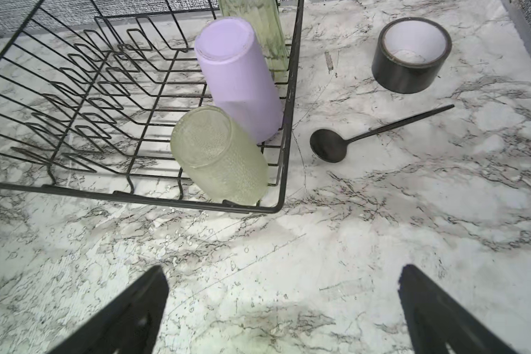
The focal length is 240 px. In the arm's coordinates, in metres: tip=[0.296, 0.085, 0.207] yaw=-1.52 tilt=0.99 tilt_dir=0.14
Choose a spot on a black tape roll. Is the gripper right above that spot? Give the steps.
Black tape roll: at (404, 71)
Spot straight below the gripper: (308, 289)
Offset right in the image ≈ 0.142 m
Offset up in the image ≈ 0.237 m
Image right, in the arm's axes = (cos(yaw), sin(yaw)) = (cos(-1.52), sin(-1.52)) = (0.051, -0.999)
Image up, in the arm's axes = (-sin(yaw), cos(yaw)) = (0.999, 0.051)
Move = offset right * image right + offset up * image up = 0.142 * (0.051, -0.999) + 0.237 * (0.999, 0.051) = (0.244, -0.130) m
Target = tip + move = (0.296, 0.085) + (0.244, -0.130) = (0.540, -0.045) m
Distance to move = sqrt(0.244^2 + (-0.130)^2) = 0.276 m
Lined up (within 0.02 m)? 0.276 >= 0.02, so no
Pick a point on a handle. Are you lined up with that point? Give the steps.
Handle: at (421, 116)
Spot straight below the gripper: (308, 289)
Offset right in the image ≈ 0.165 m
Offset up in the image ≈ 0.195 m
Image right, in the arm's axes = (cos(yaw), sin(yaw)) = (cos(-1.52), sin(-1.52)) = (0.051, -0.999)
Image up, in the arm's axes = (-sin(yaw), cos(yaw)) = (0.999, 0.051)
Move = offset right * image right + offset up * image up = 0.165 * (0.051, -0.999) + 0.195 * (0.999, 0.051) = (0.203, -0.155) m
Target = tip + move = (0.296, 0.085) + (0.203, -0.155) = (0.499, -0.070) m
Distance to move = sqrt(0.203^2 + (-0.155)^2) = 0.255 m
Lined up (within 0.02 m)? 0.255 >= 0.02, so no
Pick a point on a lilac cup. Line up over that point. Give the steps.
Lilac cup: at (228, 53)
Spot straight below the gripper: (308, 289)
Offset right in the image ≈ -0.056 m
Offset up in the image ≈ 0.175 m
Image right, in the arm's axes = (cos(yaw), sin(yaw)) = (cos(-1.52), sin(-1.52)) = (0.051, -0.999)
Image up, in the arm's axes = (-sin(yaw), cos(yaw)) = (0.999, 0.051)
Move = offset right * image right + offset up * image up = -0.056 * (0.051, -0.999) + 0.175 * (0.999, 0.051) = (0.172, 0.065) m
Target = tip + move = (0.296, 0.085) + (0.172, 0.065) = (0.468, 0.150) m
Distance to move = sqrt(0.172^2 + 0.065^2) = 0.184 m
Lined up to begin with (within 0.02 m)? 0.184 >= 0.02, so no
